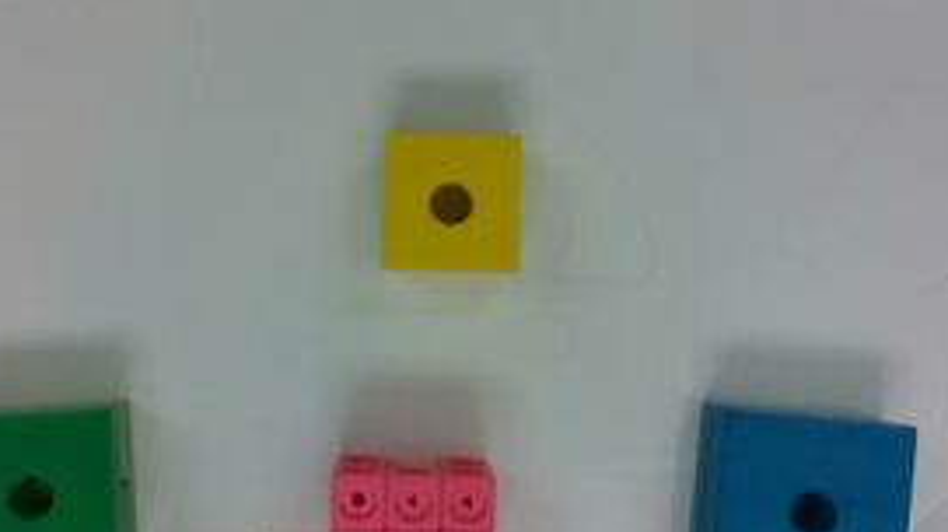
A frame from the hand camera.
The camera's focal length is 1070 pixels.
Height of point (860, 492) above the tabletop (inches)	1.0
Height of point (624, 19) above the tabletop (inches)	0.0
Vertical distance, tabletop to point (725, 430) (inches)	0.9
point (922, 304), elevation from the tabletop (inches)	0.0
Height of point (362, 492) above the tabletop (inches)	1.3
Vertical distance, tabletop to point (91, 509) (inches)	1.1
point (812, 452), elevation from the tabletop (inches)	1.0
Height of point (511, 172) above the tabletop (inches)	1.1
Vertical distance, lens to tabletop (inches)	16.3
